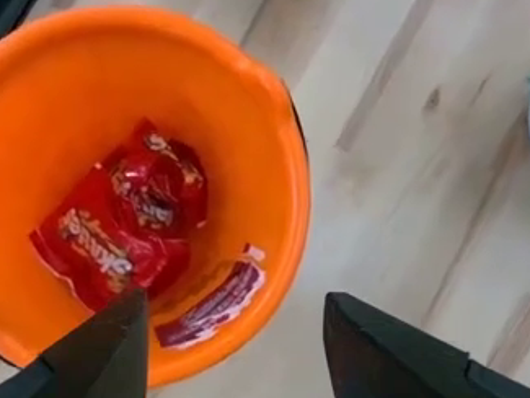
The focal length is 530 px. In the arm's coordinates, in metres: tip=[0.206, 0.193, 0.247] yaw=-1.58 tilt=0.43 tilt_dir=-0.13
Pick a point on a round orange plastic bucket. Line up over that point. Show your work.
Round orange plastic bucket: pixel (93, 70)
Where the gripper would land: (190, 281)
Gap right in the picture ~ -0.051 m
Gap up in the picture ~ 0.106 m
Picture right, in the arm's axes = (cos(yaw), sin(yaw)) = (cos(-1.58), sin(-1.58)) = (-0.009, -1.000)
Picture up, in the arm's axes = (-sin(yaw), cos(yaw)) = (1.000, -0.009)
Move = gap right * picture right + gap up * picture up = -0.051 * (-0.009, -1.000) + 0.106 * (1.000, -0.009) = (0.106, 0.050) m
Target = tip + move = (0.206, 0.193) + (0.106, 0.050) = (0.312, 0.243) m
Length of the move = sqrt(0.106**2 + 0.050**2) = 0.117 m
Lined up already (within 0.02 m)? 0.117 >= 0.02, so no
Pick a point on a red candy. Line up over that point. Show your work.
Red candy: pixel (111, 243)
Where the gripper would land: (190, 281)
Gap right in the picture ~ -0.045 m
Gap up in the picture ~ 0.021 m
Picture right, in the arm's axes = (cos(yaw), sin(yaw)) = (cos(-1.58), sin(-1.58)) = (-0.009, -1.000)
Picture up, in the arm's axes = (-sin(yaw), cos(yaw)) = (1.000, -0.009)
Move = gap right * picture right + gap up * picture up = -0.045 * (-0.009, -1.000) + 0.021 * (1.000, -0.009) = (0.021, 0.045) m
Target = tip + move = (0.206, 0.193) + (0.021, 0.045) = (0.227, 0.238) m
Length of the move = sqrt(0.021**2 + 0.045**2) = 0.050 m
Lined up already (within 0.02 m)? 0.050 >= 0.02, so no
